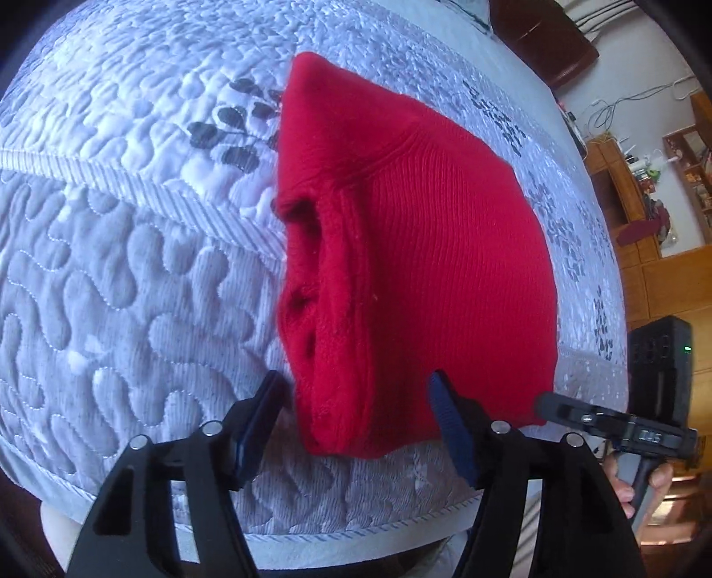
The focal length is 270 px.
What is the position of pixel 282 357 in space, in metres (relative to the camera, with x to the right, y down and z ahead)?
(-0.032, 0.024, 0.117)

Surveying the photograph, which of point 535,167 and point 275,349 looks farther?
point 535,167

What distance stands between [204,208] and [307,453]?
0.410ft

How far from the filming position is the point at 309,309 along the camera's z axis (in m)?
0.116

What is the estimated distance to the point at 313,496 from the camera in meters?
0.111

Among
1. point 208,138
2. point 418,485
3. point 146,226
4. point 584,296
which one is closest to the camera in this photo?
point 146,226

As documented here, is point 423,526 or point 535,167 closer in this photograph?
point 423,526

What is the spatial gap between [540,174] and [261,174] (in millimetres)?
538

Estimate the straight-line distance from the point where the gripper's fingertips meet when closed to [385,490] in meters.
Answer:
0.078

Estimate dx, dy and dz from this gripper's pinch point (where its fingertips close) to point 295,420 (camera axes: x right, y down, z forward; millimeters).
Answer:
(-27, 18, -18)

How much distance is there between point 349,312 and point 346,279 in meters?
0.013

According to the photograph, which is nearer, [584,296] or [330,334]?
[330,334]

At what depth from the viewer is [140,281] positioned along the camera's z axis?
0.290 ft

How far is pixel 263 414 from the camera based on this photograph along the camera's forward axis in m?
0.085

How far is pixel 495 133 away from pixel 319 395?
47.7 cm

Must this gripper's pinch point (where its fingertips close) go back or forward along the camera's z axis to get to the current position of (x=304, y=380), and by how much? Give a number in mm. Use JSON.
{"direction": "back", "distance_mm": 20}

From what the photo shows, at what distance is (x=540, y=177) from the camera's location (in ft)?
1.324

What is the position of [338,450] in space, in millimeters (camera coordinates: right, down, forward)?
(-7, 60, 100)

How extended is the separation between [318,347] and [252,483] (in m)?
0.071

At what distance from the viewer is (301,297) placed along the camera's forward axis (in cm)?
11.7

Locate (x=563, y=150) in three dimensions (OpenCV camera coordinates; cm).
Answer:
(66.1, -48.3, 57.5)

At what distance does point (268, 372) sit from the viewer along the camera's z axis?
10.6cm

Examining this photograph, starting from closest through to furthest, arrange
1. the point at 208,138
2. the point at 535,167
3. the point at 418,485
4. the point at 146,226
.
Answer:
the point at 146,226 < the point at 208,138 < the point at 418,485 < the point at 535,167

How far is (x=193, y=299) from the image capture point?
0.100 meters

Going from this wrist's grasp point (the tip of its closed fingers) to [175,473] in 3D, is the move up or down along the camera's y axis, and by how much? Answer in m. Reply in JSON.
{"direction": "down", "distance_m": 0.017}

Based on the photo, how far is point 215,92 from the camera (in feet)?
0.397

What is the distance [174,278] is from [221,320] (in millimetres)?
28
